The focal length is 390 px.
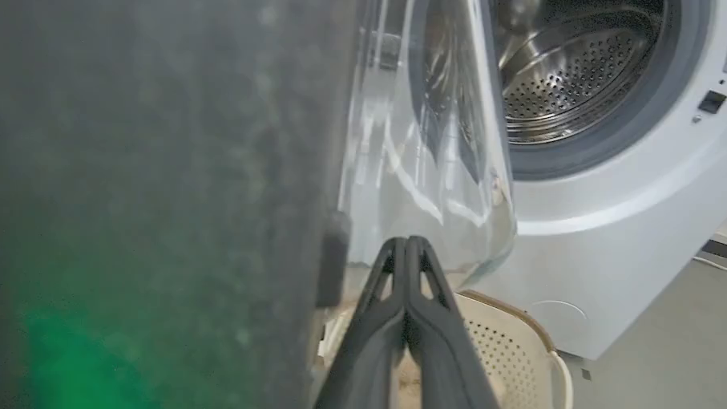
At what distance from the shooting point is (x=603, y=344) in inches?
23.81

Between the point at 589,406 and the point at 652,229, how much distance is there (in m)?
0.336

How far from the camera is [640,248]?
0.488m

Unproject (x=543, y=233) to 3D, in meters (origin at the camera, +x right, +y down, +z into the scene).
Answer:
(0.252, 0.042, 0.524)

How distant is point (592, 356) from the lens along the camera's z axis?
628 millimetres

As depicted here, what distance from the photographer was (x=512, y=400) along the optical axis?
0.537m

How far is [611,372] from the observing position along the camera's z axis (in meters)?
0.655

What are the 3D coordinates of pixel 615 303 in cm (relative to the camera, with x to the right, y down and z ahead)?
(38.5, 15.3, 55.0)

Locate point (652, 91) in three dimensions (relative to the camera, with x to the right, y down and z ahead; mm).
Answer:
(327, -130, 410)

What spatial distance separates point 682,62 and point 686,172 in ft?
0.437

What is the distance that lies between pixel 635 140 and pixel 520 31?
39.6 centimetres

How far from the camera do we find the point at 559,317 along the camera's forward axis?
60.0 cm

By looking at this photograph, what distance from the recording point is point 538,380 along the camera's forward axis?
1.636ft

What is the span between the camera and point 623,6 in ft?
2.137

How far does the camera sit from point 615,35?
67.8cm

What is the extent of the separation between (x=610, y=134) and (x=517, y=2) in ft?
1.307

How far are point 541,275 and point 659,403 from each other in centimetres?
36.1

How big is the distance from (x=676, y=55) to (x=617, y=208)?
195 millimetres
